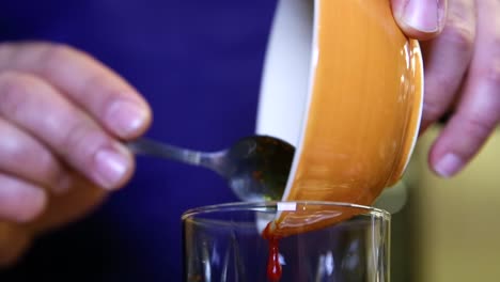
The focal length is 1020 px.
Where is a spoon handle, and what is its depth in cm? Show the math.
Position in the image: (166, 151)
Edge pixels: (127, 143), (204, 158)
Span in pixels = √((204 - 127)² + (158 - 143)²) = 78 px
Physical span ≈ 3.8 cm
Depth = focal length · physical span / span in pixels = 1020 · 3.8 / 78 = 49.7 cm
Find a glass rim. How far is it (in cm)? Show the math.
Position in the image: (277, 204)
Edge pixels: (183, 213), (386, 210)
Span in pixels = √((386 - 183)² + (213 - 210)²) = 203 px
Physical span ≈ 7.4 cm
Depth = focal length · physical span / span in pixels = 1020 · 7.4 / 203 = 37.2 cm
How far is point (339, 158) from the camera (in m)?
0.38
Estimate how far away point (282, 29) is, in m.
0.49
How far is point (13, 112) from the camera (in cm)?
52.4
